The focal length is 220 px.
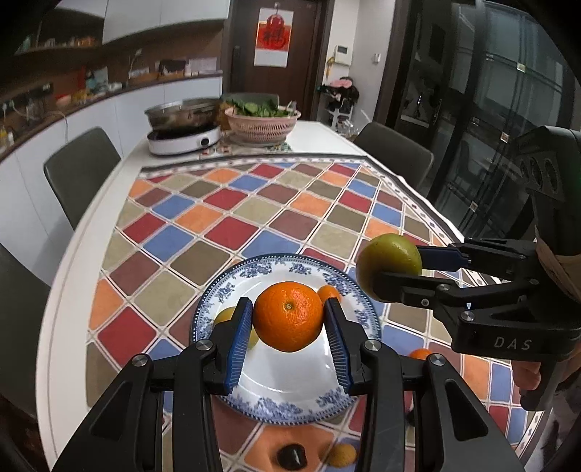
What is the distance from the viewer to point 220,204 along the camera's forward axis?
0.407m

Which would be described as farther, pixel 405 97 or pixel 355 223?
pixel 405 97

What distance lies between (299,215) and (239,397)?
0.314m

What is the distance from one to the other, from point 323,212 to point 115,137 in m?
1.746

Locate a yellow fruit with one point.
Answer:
(341, 456)

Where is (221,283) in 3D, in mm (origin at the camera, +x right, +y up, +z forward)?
(-82, -46, 267)

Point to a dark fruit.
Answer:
(289, 456)

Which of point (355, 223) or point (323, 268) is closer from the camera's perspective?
point (323, 268)

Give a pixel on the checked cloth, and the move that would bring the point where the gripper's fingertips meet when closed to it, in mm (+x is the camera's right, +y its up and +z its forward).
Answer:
[254, 218], offset (-58, 85, 256)

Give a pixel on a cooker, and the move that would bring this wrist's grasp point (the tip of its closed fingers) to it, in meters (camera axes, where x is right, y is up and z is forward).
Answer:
(185,127), offset (-0.296, 0.381, 0.401)

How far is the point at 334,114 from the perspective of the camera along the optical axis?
1.798 meters

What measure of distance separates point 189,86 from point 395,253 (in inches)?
72.60

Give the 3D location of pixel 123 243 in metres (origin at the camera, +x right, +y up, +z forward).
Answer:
(-0.282, 0.005, 0.307)

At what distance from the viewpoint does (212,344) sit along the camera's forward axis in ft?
0.250

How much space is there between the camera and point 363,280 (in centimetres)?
14.3

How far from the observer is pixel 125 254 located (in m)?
0.292

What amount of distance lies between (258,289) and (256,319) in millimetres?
172

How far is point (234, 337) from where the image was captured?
8.3 centimetres

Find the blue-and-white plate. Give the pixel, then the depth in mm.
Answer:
(287, 396), 184 mm

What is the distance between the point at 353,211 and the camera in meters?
0.437

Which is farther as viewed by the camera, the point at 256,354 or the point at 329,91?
the point at 329,91
